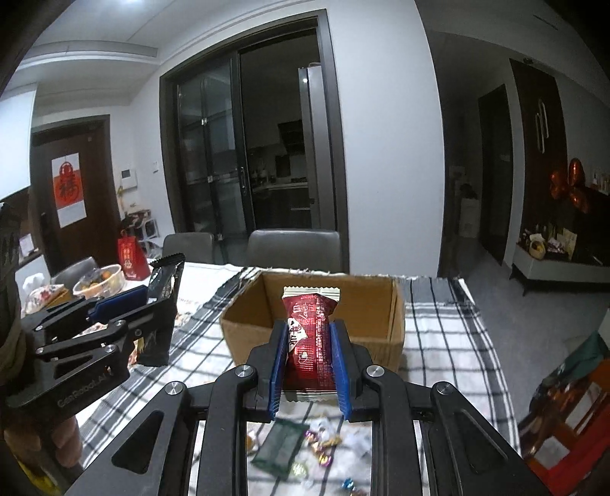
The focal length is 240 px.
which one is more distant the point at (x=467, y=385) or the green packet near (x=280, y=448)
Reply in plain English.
The point at (x=467, y=385) lies farther out.
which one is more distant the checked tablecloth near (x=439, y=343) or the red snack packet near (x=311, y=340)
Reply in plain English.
The checked tablecloth lies farther out.
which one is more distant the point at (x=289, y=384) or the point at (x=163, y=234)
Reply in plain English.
The point at (x=163, y=234) lies farther out.
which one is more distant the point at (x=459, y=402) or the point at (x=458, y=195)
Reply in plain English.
The point at (x=458, y=195) lies farther out.
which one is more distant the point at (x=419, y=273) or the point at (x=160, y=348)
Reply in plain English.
The point at (x=419, y=273) lies farther out.
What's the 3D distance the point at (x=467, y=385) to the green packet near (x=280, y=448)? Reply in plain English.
About 12.2 in.
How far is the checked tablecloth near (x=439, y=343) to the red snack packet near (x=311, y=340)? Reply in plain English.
About 15.9 in.
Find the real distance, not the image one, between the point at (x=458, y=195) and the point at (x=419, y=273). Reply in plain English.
My estimate is 92.2 in.
